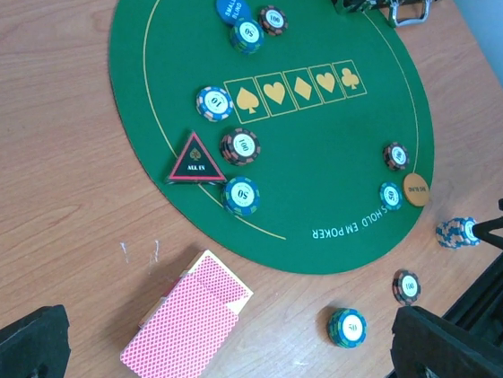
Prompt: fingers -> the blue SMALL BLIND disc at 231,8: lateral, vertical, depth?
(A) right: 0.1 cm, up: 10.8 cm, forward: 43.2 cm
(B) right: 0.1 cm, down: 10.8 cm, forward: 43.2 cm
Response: A

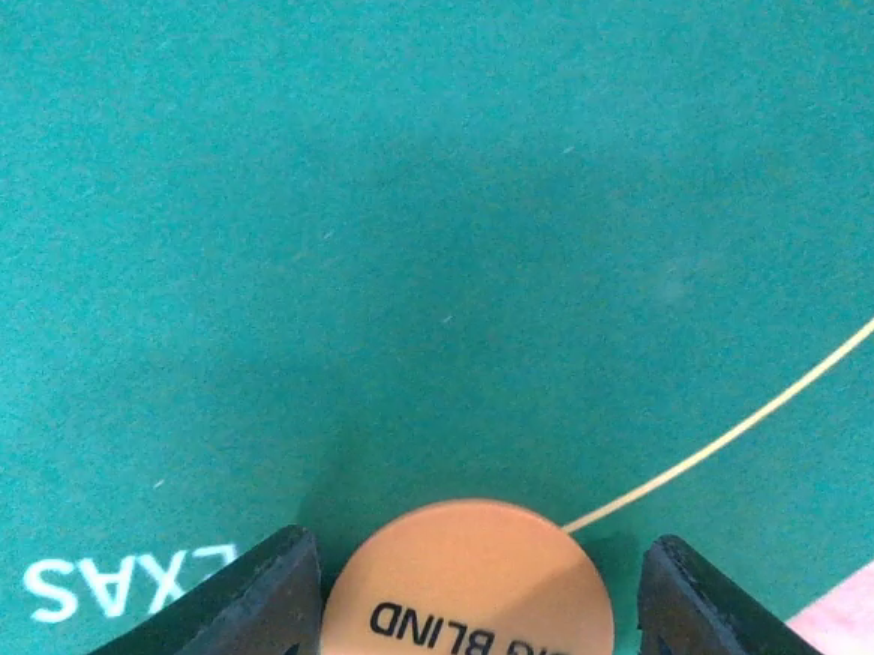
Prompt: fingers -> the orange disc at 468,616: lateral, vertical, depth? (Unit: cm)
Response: left: 0.3 cm, down: 0.5 cm, back: 0.6 cm

